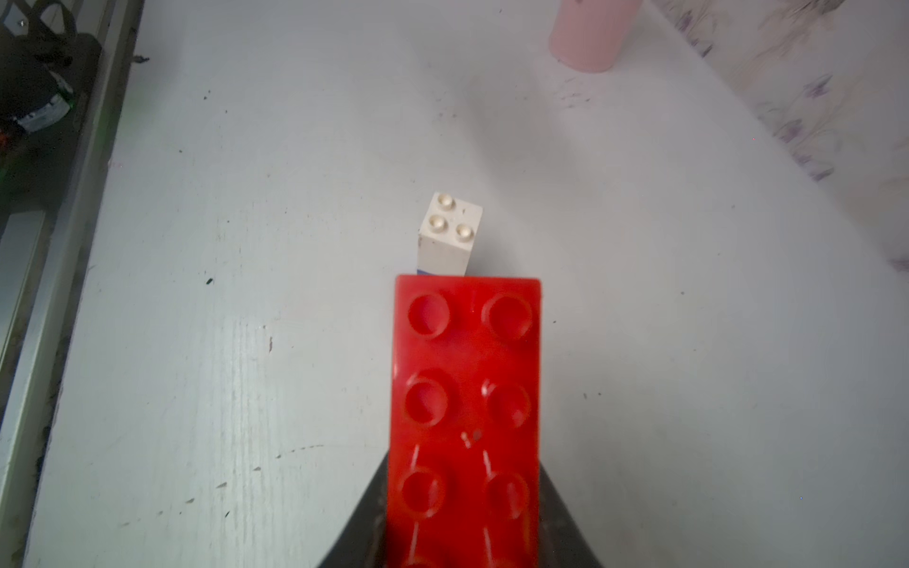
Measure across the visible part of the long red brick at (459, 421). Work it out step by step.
Actual size ≈ 3.0 cm
Edges: (390, 421), (538, 423)
Size in pixels = √((538 - 390)² + (423 - 421)²) = 148 px
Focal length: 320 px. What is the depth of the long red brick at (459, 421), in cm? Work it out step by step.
Depth = focal length · actual size / size in pixels = 320 · 3.0 / 148 = 6.5 cm
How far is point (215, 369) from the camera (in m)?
0.207
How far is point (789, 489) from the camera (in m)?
0.221
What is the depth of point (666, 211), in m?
0.322
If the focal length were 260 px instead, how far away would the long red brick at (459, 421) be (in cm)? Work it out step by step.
Depth = focal length · actual size / size in pixels = 260 · 3.0 / 148 = 5.3 cm
